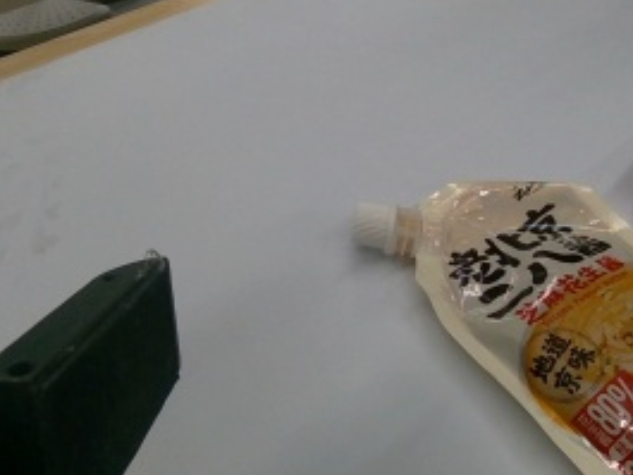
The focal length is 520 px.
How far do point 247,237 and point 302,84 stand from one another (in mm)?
124

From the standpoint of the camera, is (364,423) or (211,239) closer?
(364,423)

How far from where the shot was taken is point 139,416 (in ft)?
0.272

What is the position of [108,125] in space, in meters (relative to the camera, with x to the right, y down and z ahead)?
(-0.120, -0.065, 0.311)

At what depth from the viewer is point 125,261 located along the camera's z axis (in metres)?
0.234

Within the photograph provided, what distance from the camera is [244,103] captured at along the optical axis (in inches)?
12.10

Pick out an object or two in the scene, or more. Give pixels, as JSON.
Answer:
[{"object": "clear spouted sauce pouch", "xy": [548, 321]}]

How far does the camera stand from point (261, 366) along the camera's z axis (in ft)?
0.618

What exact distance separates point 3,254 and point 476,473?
0.224 metres

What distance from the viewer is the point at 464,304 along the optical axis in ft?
0.610

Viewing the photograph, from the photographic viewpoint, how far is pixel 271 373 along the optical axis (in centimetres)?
18.6

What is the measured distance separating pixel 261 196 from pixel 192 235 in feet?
0.121

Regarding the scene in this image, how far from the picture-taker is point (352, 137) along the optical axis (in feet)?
0.896

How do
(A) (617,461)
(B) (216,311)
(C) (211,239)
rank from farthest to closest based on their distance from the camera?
(C) (211,239)
(B) (216,311)
(A) (617,461)

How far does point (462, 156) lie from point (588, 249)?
3.21 inches

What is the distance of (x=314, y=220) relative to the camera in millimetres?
235

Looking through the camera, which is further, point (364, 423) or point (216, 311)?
point (216, 311)

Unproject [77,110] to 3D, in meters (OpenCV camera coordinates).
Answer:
(-0.144, -0.077, 0.326)
